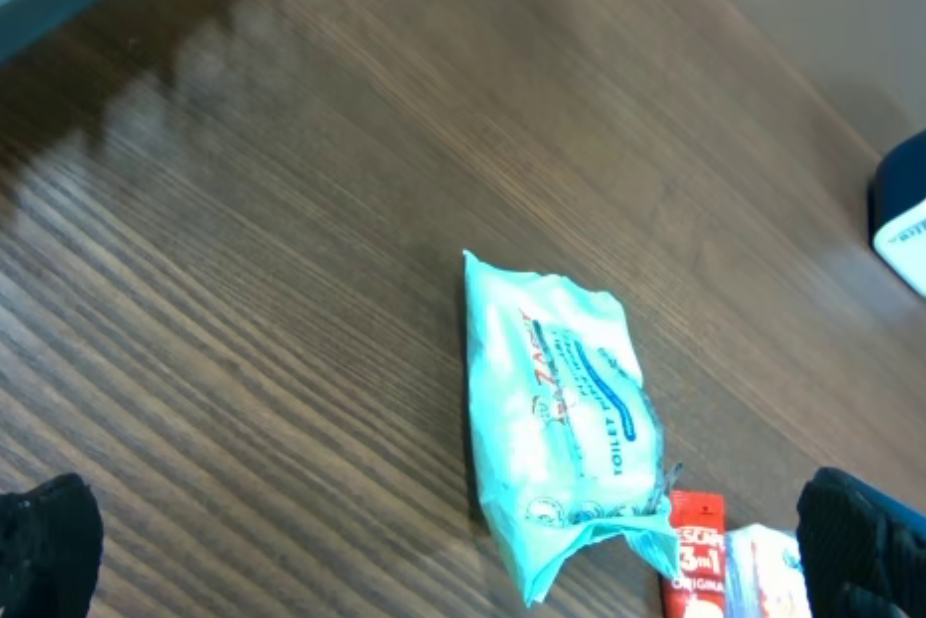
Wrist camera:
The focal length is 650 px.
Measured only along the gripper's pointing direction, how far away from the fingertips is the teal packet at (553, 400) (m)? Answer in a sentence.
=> The forward distance from the fingertips along the approach axis to the teal packet at (553, 400) is 0.104 m.
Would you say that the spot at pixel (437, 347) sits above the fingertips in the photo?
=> Yes.
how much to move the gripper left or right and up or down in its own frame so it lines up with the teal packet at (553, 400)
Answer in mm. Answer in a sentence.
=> In the gripper frame, pointing the fingers straight at the teal packet at (553, 400) calls for a shift of 30 mm to the right and 57 mm down.
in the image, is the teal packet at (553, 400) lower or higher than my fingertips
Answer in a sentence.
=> In the image, the teal packet at (553, 400) appears higher than the fingertips.
